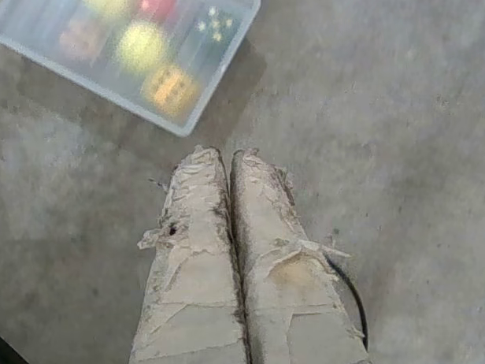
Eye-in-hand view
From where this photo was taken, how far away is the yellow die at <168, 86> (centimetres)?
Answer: Depth: 56.7 centimetres.
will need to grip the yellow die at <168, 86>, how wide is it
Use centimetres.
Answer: I'd estimate 5.6 centimetres.
